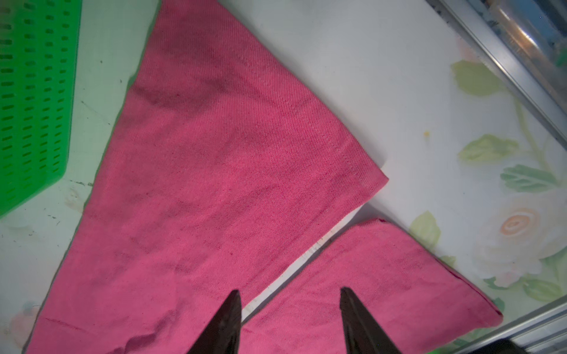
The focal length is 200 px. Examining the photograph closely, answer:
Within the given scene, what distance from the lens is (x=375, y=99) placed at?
0.156 meters

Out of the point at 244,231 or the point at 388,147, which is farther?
the point at 244,231

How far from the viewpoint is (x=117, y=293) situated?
10.97 inches

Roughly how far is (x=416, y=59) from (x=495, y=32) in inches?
2.00

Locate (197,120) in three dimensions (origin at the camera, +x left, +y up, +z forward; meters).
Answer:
(0.076, 0.049, 0.173)

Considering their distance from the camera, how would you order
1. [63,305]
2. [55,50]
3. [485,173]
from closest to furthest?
[55,50]
[485,173]
[63,305]

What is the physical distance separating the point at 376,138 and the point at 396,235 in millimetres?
95

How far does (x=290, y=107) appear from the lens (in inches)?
6.41

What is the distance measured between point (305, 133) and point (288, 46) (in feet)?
0.201

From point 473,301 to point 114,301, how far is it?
46.5 cm

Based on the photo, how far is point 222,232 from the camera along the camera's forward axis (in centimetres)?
21.5

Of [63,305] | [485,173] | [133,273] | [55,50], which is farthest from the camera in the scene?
[63,305]

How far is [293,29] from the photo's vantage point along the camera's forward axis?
14.3 cm

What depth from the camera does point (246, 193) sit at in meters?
0.196

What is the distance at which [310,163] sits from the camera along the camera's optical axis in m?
0.179

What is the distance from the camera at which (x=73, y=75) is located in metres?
0.157

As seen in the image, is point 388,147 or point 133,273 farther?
point 133,273

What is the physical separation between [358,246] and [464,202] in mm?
103

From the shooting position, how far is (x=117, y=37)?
0.508 feet

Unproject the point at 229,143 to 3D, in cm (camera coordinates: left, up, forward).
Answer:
(4.9, 3.1, 17.8)

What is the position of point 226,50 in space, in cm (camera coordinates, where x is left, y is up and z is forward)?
(4.4, 9.3, 15.1)

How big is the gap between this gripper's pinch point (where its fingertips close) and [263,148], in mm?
114

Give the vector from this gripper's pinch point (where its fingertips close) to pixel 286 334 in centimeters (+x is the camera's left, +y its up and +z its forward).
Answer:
(-0.3, -15.0, 18.3)

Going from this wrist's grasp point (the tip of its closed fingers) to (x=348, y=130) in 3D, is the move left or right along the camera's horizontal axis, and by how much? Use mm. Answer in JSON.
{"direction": "right", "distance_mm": 53}

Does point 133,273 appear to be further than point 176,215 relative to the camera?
Yes

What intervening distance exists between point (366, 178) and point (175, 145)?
176 mm

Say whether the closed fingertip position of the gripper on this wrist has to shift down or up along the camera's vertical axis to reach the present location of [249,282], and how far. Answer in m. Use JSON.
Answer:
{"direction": "down", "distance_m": 0.066}
